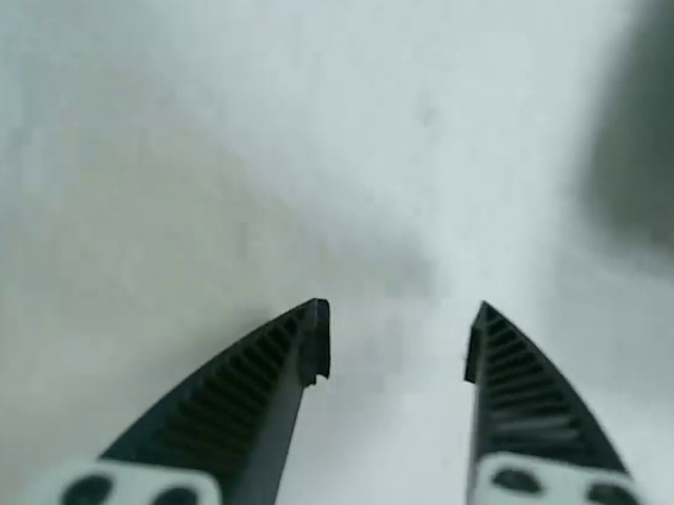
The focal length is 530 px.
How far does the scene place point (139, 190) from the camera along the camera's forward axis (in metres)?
0.133

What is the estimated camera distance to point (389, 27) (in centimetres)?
13.3

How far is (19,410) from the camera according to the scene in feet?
0.444

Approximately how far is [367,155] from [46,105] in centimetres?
7.8

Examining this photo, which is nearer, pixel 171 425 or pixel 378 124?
pixel 171 425

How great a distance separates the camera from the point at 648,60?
0.136 metres

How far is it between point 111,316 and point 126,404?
0.87 inches

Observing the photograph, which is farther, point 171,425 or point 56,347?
point 56,347

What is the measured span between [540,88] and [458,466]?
100 mm

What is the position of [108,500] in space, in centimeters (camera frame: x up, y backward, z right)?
(-3.2, -7.1, -2.9)

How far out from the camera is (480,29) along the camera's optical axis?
0.134 m

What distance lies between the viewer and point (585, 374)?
13.9cm

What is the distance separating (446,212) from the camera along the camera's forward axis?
136mm

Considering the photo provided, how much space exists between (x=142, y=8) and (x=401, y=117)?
2.68 inches

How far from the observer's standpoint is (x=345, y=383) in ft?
0.450

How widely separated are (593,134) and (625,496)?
9.5 centimetres

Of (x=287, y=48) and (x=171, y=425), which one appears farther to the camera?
(x=287, y=48)

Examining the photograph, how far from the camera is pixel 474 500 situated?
7.0 cm

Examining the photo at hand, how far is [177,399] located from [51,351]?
6.0cm

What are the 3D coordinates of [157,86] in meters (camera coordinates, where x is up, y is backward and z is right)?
(0.041, -0.132, -0.044)

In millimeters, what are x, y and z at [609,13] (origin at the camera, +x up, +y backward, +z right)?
(62, -135, 70)
